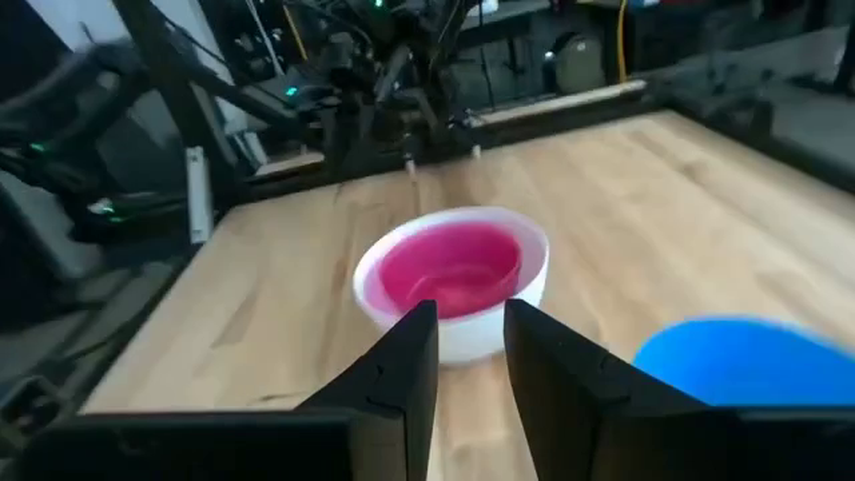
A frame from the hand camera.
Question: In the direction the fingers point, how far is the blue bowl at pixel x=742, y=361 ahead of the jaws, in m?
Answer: That'd be 0.13 meters.

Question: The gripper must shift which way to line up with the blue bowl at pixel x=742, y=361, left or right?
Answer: Right, as far as I can tell.

